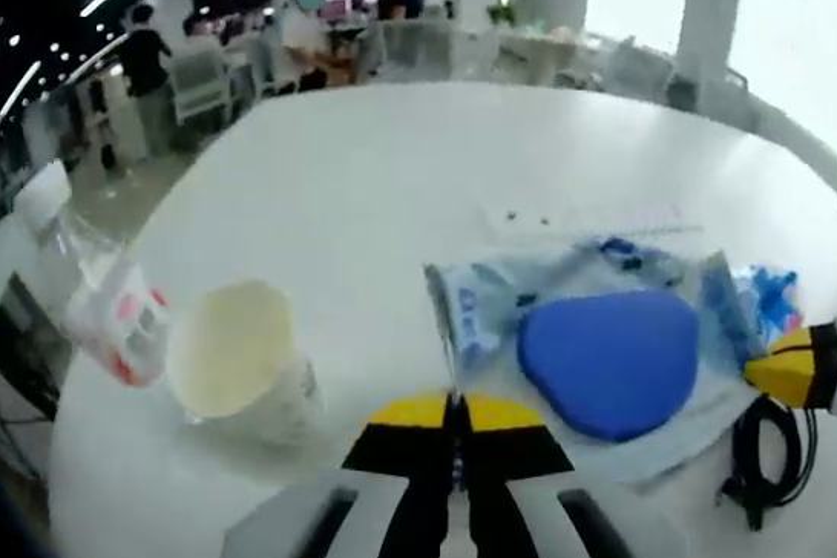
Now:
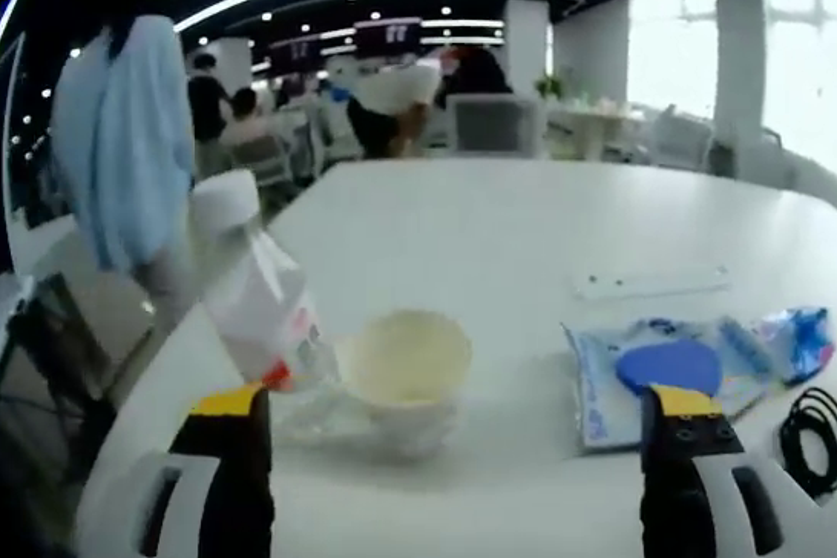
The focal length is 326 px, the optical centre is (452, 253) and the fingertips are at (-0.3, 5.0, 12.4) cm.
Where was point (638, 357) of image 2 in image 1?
[549, 319]
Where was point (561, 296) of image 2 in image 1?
[469, 238]
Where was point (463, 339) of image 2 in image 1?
[289, 313]
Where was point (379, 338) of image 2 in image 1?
[204, 319]
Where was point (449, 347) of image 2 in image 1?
[270, 327]
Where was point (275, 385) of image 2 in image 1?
[127, 379]
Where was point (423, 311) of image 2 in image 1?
[247, 284]
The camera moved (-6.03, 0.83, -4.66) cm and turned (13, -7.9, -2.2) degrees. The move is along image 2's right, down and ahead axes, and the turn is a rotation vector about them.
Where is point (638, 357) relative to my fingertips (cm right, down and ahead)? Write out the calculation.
In image 1: (549, 319)
Lens distortion: too large to triangulate
Depth by eye ≈ 22.4 cm
Right of the camera ≈ 15.1 cm
Down from the camera ≈ 8.5 cm
From the fingertips = (right, down, depth) − fingertips = (15.1, 8.5, 22.4) − (-0.3, 5.0, 12.4) = (15.4, 3.5, 10.0) cm
Is that point where the fingertips would close? no
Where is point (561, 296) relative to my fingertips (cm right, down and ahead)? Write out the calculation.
In image 1: (469, 238)
Lens distortion: too large to triangulate
Depth by eye ≈ 32.0 cm
Right of the camera ≈ 11.2 cm
Down from the camera ≈ 4.5 cm
From the fingertips = (right, down, depth) − fingertips = (11.2, 4.5, 32.0) − (-0.3, 5.0, 12.4) = (11.5, -0.5, 19.6) cm
Is that point where the fingertips would close? no
